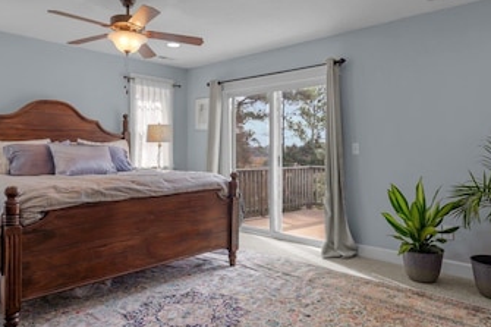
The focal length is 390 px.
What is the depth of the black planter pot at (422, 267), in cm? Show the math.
Edge pixels: (402, 261), (443, 261)
Real span ≈ 34.8 cm
Span in the image = 443 - 402 = 41 px
Depth = focal length * real span / span in the image = 390 * 34.8 / 41 = 331.0 cm
